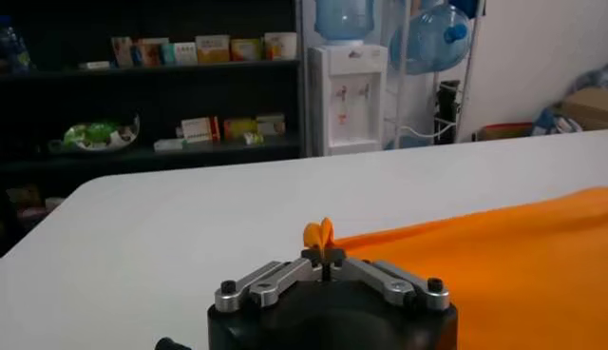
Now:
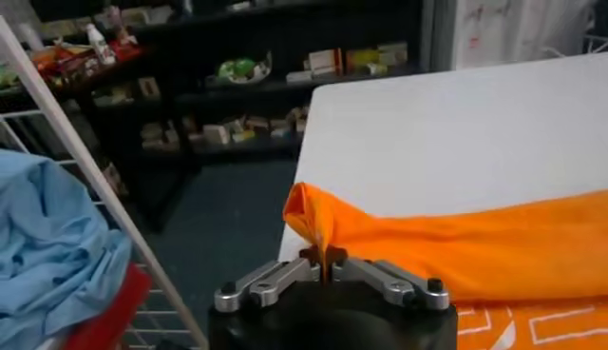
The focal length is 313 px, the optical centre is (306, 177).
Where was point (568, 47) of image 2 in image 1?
[422, 127]
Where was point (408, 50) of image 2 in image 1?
[286, 122]
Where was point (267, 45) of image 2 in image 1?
[133, 108]
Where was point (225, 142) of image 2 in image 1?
hidden
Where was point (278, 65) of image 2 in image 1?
[148, 130]
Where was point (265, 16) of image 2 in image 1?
[131, 79]
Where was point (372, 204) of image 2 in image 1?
out of view
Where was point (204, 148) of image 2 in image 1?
hidden
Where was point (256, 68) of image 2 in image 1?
[114, 134]
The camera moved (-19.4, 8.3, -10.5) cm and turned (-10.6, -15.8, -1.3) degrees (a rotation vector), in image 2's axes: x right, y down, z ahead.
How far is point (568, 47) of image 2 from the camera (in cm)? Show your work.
Match in image 1: (422, 127)
Lens distortion: small
Corrected for the turn = (422, 127) rotated by (10.6, 15.8, 1.3) degrees = (547, 55)
Parallax in x = 547 - 568 = -21 px
Pixels from centre = 547 - 306 = 241 px
Depth = (focal length * move right - pixels from centre * move ahead) / parallax = (313 * (-19.4) - 241 * (-10.5)) / (-21) = (-6072.2 - (-2530.5)) / (-21) = -3541.7 / (-21) = 168.7 cm
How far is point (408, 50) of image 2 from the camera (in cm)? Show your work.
Match in image 1: (286, 122)
Lens distortion: small
Corrected for the turn = (286, 122) rotated by (10.6, 15.8, 1.3) degrees = (377, 58)
Parallax in x = 377 - 408 = -31 px
Pixels from centre = 377 - 306 = 71 px
Depth = (focal length * move right - pixels from centre * move ahead) / parallax = (313 * (-19.4) - 71 * (-10.5)) / (-31) = (-6072.2 - (-745.5)) / (-31) = -5326.7 / (-31) = 171.8 cm
